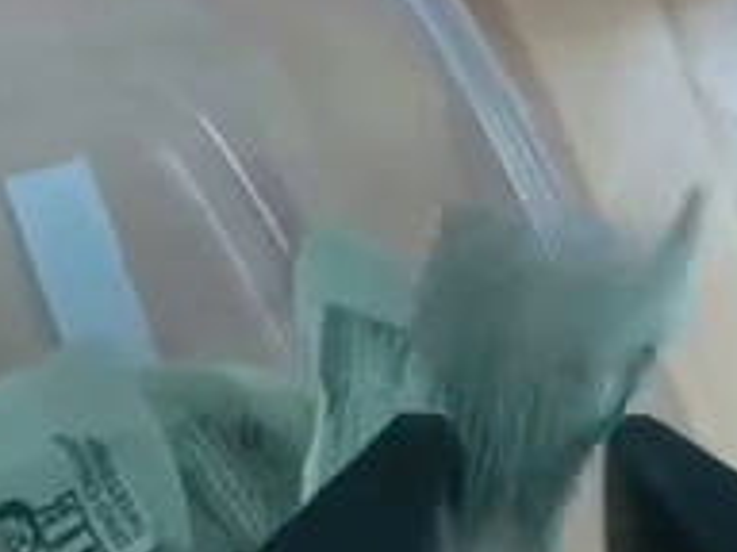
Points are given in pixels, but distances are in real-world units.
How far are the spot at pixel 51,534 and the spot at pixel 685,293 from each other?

~0.123 meters

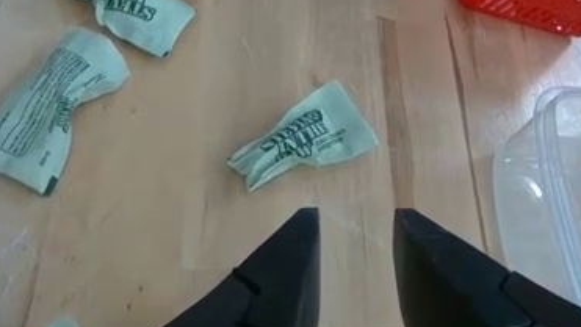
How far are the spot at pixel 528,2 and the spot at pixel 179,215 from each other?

~0.219 meters

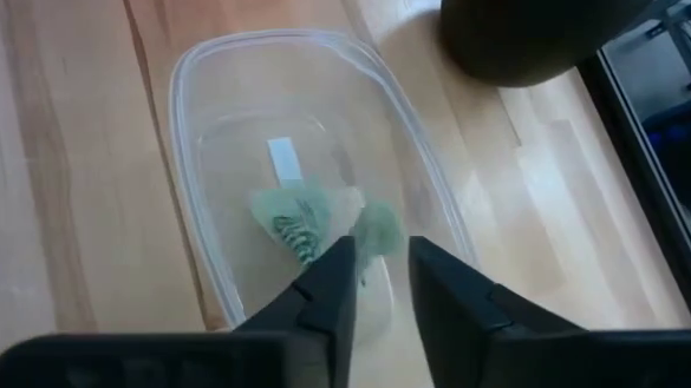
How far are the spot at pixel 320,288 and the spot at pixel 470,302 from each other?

~0.028 meters

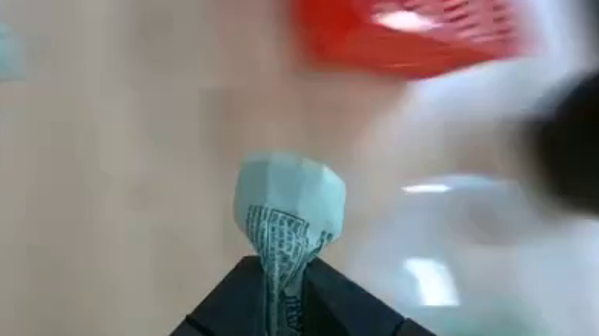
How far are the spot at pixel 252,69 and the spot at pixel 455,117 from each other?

~0.140 meters

